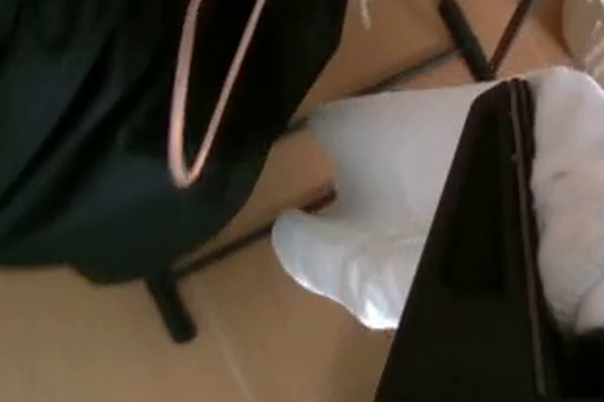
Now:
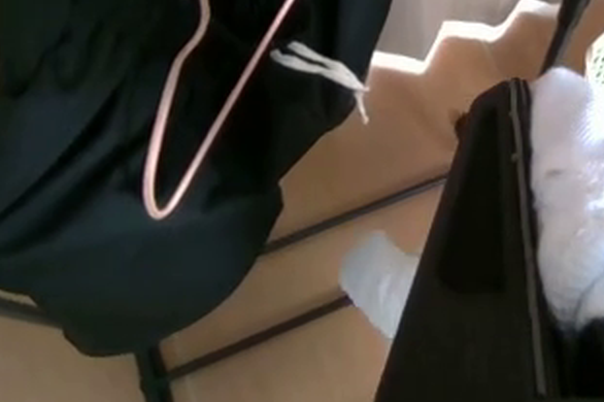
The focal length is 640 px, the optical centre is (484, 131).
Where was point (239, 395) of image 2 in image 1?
[247, 289]
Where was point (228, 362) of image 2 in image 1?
[231, 259]
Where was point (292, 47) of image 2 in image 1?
out of view
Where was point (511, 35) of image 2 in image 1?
out of view
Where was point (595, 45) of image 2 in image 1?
out of view
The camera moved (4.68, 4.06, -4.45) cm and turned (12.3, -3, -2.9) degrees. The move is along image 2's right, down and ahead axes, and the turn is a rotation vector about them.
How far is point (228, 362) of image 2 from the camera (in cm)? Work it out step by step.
Match in image 1: (231, 259)
Lens distortion: small
Corrected for the turn = (231, 259) rotated by (-12.3, 3, 2.9) degrees = (244, 393)
Disparity in y = 393 - 362 = 31 px
Pixels from centre = 393 - 131 = 262 px
Depth = (focal length · move down - pixels from centre · move ahead) / disparity = (640 · 4.06 - 262 · (-4.45)) / 31 = (2598.4 - (-1165.9)) / 31 = 3764.3 / 31 = 121.4 cm
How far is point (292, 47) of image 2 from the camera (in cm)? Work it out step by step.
Match in image 1: out of view, so can't triangulate
Depth ≈ 53.7 cm
